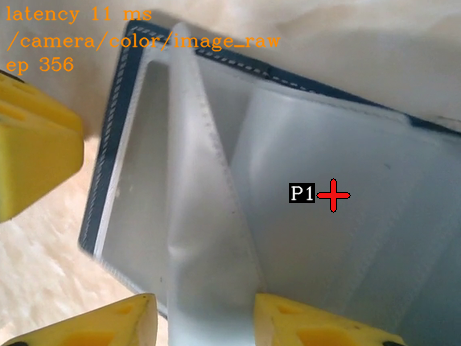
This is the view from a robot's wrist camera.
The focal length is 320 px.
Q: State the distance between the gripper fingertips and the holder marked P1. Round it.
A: around 2 inches
